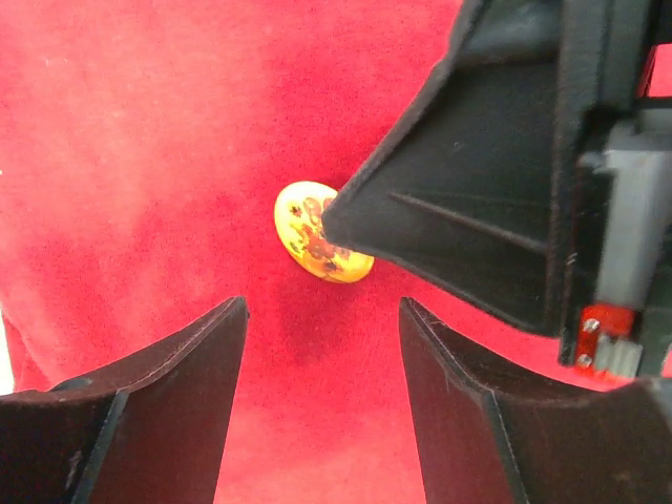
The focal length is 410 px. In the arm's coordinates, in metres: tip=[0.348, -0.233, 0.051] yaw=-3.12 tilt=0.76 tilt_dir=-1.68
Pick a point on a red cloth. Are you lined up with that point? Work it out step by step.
Red cloth: pixel (160, 120)
Where the gripper would land if it went straight down: (315, 290)
Offset right in the image ≈ -0.060 m
Offset up in the image ≈ 0.070 m
Image right, in the arm's axes = (cos(yaw), sin(yaw)) = (cos(-3.12), sin(-3.12)) = (-1.000, -0.022)
Image up, in the arm's axes = (-sin(yaw), cos(yaw)) = (0.022, -1.000)
Move = offset right × image right + offset up × image up = -0.060 × (-1.000, -0.022) + 0.070 × (0.022, -1.000) = (0.062, -0.069) m
New position = tip + move = (0.348, -0.233) + (0.062, -0.069) = (0.410, -0.302) m
Distance to move = √(0.062² + (-0.069)²) = 0.093 m
Lined up (within 0.02 m)? 0.093 ≥ 0.02, so no
